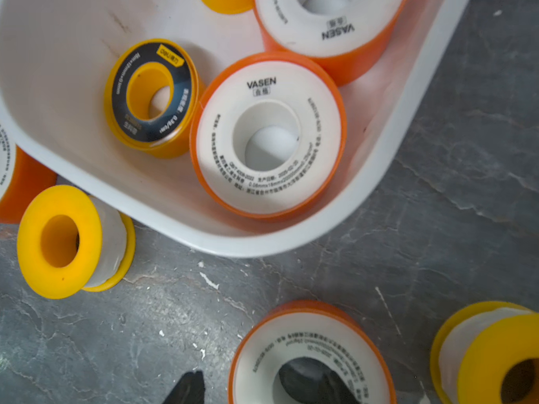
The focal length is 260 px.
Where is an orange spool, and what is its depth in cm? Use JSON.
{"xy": [273, 90], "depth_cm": 12.1}
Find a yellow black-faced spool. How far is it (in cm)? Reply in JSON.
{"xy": [156, 66], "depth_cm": 13.8}
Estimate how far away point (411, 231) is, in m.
0.132
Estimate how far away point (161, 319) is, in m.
0.156
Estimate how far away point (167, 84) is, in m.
0.153
